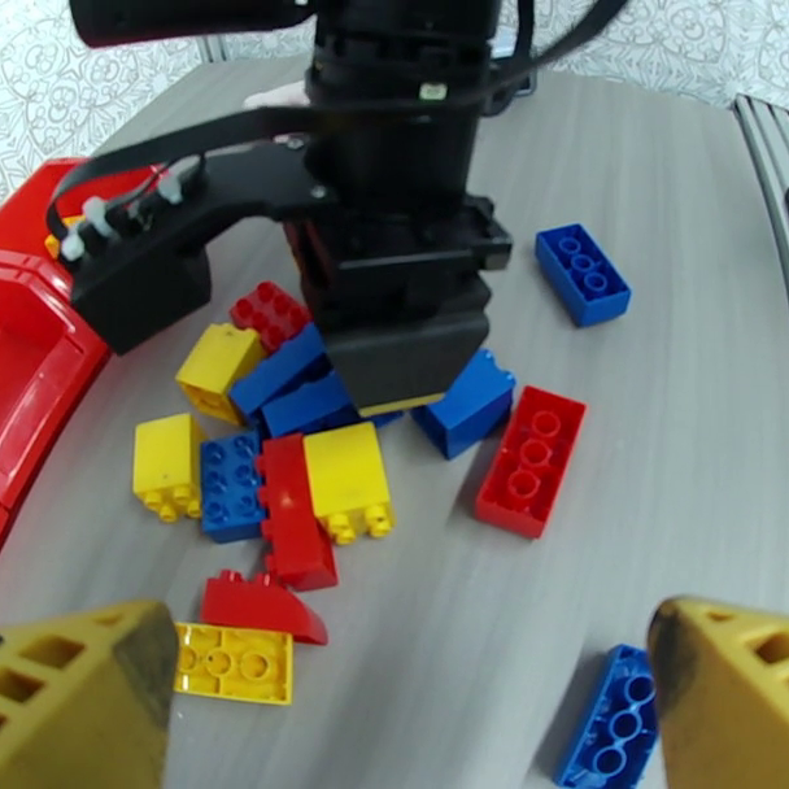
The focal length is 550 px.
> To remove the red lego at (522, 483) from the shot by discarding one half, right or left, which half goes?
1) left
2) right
2
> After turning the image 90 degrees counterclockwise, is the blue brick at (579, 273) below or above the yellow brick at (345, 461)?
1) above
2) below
1
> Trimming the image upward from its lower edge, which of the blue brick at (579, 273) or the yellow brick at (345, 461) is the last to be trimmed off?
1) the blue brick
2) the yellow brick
1
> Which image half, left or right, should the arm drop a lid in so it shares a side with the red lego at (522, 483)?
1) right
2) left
1
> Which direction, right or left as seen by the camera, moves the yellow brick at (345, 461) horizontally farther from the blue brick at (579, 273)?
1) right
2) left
2
